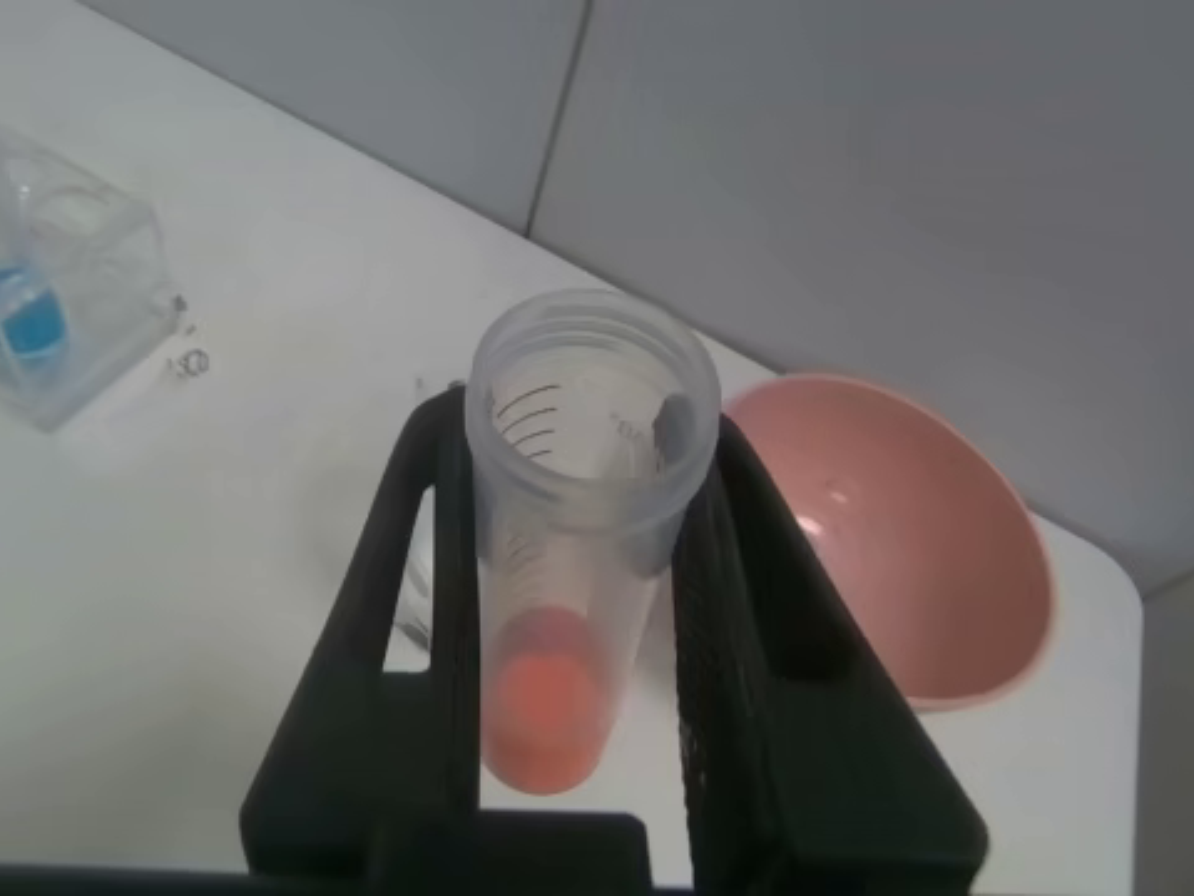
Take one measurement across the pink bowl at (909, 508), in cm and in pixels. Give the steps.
Actual size ≈ 14.4 cm
Opposite edges: (825, 376), (1014, 683)
Size in pixels = √((1014 − 825)² + (683 − 376)²) = 361 px
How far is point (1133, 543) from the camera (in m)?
0.42
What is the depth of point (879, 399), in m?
0.36
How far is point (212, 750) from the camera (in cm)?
29.2
